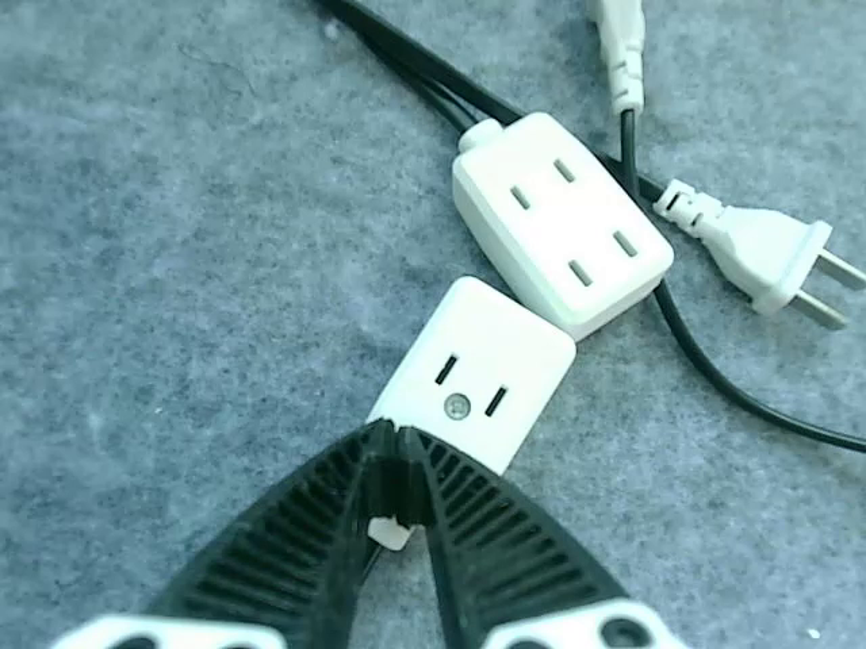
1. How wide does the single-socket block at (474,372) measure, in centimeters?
Around 2.7 centimeters across.
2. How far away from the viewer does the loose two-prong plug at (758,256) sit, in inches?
I'd say 5.5 inches.
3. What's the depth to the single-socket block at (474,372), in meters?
The single-socket block at (474,372) sits about 0.116 meters away.
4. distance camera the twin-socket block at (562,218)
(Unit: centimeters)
Close to 12.8 centimeters.
